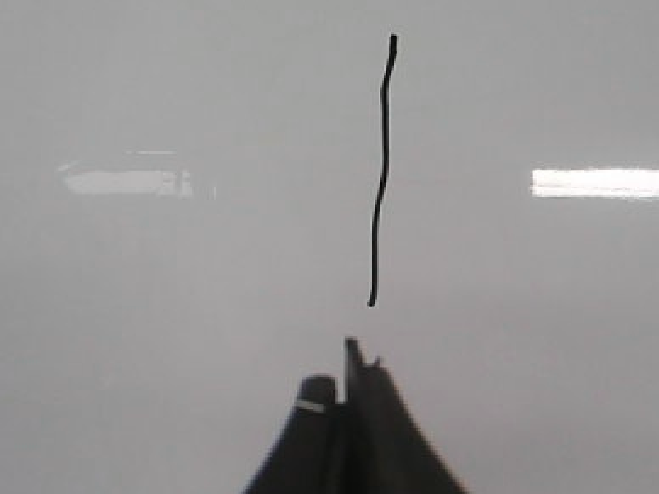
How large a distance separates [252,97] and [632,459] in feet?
0.829

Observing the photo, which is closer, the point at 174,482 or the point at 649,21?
the point at 649,21

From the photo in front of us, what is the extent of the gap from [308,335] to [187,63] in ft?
0.522

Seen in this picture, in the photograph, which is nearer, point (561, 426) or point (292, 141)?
point (561, 426)

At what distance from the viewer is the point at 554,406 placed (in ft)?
1.274

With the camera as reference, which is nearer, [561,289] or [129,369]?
[561,289]

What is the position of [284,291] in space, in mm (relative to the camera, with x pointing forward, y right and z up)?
(428, -23, -22)

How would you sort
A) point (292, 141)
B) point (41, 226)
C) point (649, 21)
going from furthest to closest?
point (41, 226)
point (292, 141)
point (649, 21)

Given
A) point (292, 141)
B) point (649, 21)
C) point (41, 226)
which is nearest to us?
point (649, 21)

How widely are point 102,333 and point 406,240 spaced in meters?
0.176

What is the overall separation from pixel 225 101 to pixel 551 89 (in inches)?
6.58

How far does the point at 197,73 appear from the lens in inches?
17.53

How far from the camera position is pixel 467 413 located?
400 mm

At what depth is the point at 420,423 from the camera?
407 mm

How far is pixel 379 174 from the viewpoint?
416 mm

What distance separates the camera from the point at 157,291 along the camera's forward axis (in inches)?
17.72

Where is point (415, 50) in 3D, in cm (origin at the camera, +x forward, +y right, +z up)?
(41.3, 4.3, 9.8)

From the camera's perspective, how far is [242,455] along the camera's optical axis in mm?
435

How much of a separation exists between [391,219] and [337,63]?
0.280 ft

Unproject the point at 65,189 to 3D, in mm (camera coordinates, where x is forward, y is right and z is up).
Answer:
(468, -147, 32)

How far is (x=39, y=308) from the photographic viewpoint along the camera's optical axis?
1.550 ft

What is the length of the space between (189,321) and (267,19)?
6.47 inches

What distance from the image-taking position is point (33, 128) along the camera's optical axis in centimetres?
47.4
